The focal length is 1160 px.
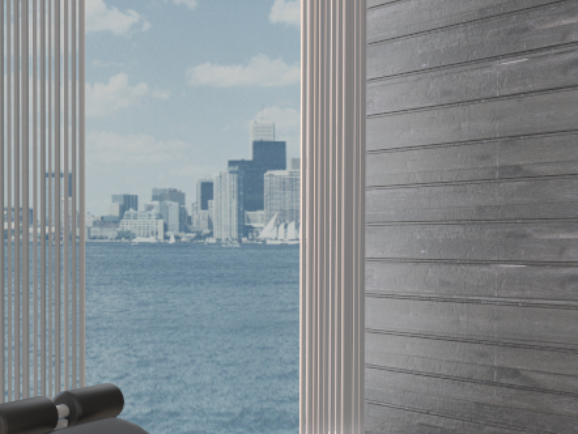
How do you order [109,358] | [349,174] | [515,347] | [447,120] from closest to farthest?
[515,347] < [447,120] < [349,174] < [109,358]

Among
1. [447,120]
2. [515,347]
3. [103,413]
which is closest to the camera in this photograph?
[103,413]

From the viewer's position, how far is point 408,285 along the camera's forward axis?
12.9ft

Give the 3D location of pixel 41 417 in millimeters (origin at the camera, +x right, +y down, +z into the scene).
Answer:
(-500, 405, 2308)

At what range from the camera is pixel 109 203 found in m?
33.0

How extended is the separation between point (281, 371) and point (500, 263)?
98.6ft

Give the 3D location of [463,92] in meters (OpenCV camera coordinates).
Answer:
(0.56, -0.40, 3.74)

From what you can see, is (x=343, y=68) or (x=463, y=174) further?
(x=343, y=68)

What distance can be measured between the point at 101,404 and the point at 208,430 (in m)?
31.2

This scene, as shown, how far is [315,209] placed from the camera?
4581 mm

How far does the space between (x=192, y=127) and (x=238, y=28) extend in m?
3.13

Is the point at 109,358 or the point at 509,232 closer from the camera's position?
the point at 509,232

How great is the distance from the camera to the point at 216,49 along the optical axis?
3334 centimetres

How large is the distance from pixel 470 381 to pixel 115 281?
2981 cm

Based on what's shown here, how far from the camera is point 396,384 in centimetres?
398

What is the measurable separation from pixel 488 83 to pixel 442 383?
979mm

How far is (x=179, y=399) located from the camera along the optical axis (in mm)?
33033

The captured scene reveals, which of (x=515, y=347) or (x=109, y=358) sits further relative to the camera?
(x=109, y=358)

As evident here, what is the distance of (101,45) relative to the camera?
33.1 m

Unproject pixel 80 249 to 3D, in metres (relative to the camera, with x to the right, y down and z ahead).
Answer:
(-0.72, 0.11, 4.00)

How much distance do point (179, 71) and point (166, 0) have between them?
2030mm

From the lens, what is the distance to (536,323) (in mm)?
3465

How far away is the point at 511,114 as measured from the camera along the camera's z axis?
3568 millimetres
